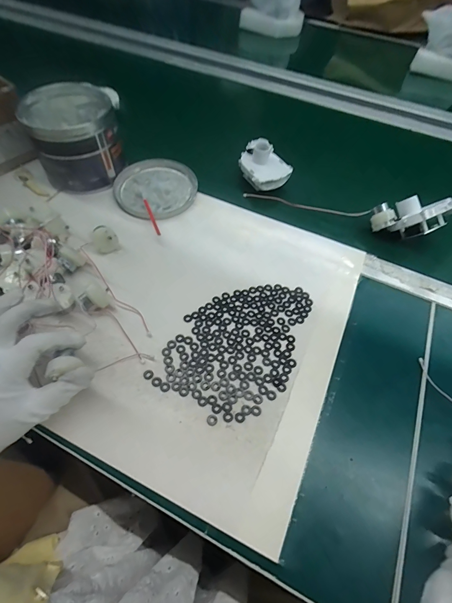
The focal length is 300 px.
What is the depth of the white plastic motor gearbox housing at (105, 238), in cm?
41.0
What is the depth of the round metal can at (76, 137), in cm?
47.5
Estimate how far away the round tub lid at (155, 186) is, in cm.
48.8
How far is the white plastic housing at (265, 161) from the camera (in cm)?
50.7
